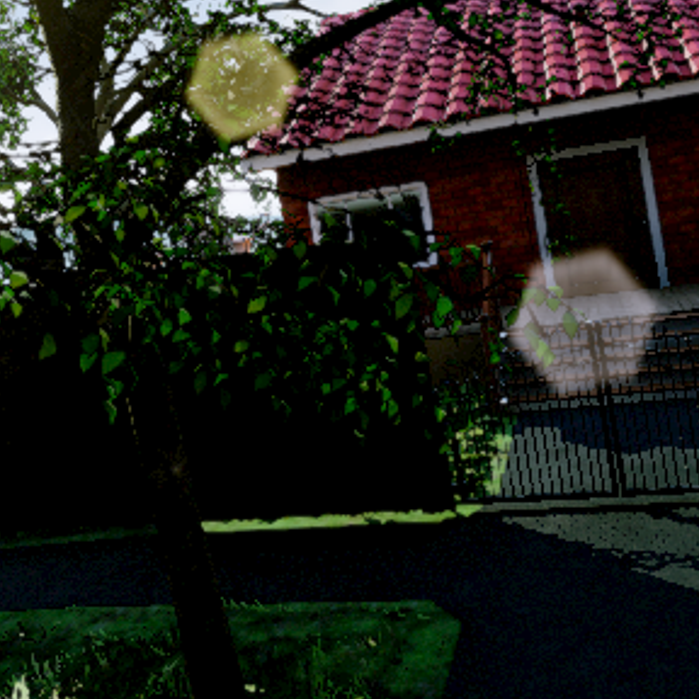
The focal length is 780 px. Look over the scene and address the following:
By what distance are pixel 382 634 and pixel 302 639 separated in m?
0.55

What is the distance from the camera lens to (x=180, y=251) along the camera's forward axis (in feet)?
7.07

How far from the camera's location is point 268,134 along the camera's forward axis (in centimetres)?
1229

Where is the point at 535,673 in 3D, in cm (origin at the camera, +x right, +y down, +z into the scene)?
(108, 175, 487)

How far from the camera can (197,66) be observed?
2234 mm

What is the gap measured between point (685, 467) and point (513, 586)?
1.84 meters

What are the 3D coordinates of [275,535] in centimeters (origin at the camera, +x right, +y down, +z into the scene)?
(-63, 152, 741)

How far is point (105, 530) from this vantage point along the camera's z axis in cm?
840

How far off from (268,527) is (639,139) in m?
7.52

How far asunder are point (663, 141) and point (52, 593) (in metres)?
9.35

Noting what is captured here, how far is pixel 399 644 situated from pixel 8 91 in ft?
102

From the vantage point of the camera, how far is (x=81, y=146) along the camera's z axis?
3.96 metres

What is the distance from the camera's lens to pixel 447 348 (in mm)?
10422

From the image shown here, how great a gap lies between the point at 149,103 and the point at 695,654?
4193 mm

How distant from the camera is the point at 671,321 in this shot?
30.5ft

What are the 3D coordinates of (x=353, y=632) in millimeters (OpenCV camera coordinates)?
(48, 1767, 5666)

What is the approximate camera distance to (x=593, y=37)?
1163 centimetres

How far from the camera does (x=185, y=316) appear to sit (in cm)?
229
